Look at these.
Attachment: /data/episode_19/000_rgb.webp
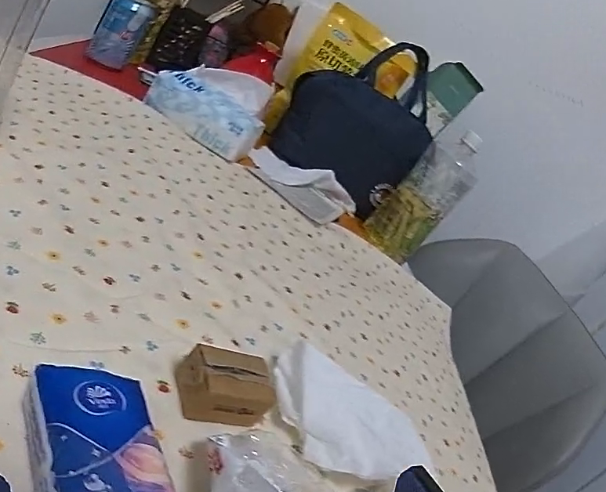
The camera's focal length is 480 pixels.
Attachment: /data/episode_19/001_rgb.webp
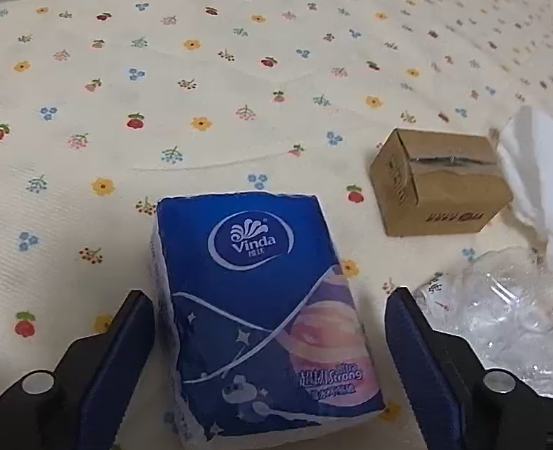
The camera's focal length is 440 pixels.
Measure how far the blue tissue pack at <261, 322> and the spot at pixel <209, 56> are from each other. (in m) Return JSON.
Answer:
{"answer_m": 0.133}
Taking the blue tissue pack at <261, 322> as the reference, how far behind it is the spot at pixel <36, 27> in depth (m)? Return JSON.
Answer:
{"answer_m": 0.069}
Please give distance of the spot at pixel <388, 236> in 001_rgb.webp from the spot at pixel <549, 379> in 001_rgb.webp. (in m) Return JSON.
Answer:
{"answer_m": 0.088}
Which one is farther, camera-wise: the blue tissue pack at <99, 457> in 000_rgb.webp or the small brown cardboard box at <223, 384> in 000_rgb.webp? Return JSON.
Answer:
{"answer": "small brown cardboard box"}
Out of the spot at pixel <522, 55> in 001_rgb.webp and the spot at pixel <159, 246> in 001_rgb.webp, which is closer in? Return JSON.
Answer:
{"answer": "spot at pixel <159, 246> in 001_rgb.webp"}
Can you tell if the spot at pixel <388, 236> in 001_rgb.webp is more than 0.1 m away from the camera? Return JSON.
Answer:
{"answer": true}
